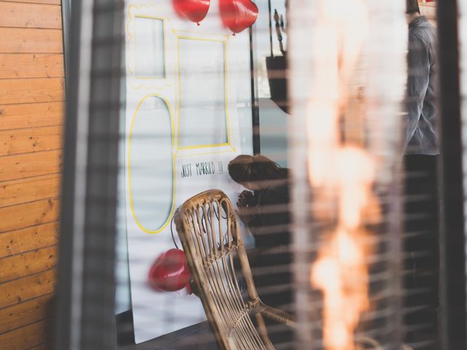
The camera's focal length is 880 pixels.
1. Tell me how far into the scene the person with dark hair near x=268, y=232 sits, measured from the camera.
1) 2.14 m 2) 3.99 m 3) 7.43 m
2)
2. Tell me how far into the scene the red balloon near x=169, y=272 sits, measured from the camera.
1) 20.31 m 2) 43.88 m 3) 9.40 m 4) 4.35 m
4)
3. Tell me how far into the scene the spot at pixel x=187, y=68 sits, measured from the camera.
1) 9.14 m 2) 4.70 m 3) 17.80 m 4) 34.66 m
2)
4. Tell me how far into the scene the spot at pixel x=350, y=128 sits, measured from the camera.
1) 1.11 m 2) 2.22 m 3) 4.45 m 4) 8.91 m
2)
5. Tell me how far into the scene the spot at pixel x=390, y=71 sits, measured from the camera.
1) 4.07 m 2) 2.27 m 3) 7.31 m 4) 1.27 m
2)
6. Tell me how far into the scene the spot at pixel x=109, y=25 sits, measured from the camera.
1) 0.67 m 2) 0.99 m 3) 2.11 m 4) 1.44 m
3)
